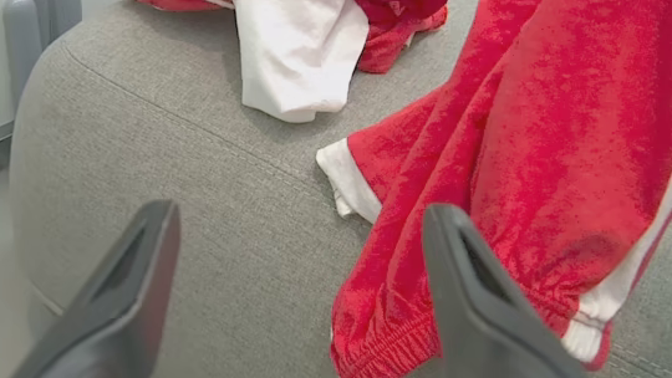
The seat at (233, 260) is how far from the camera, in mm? Approx. 355 mm.
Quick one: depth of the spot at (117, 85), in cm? Approx. 38.8 cm.
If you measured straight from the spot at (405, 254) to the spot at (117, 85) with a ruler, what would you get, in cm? Approx. 23.2 cm.
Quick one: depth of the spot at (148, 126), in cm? Approx. 37.4 cm.
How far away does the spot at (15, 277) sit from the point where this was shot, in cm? Approx. 63.1 cm.
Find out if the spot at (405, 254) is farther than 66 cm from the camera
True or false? False.
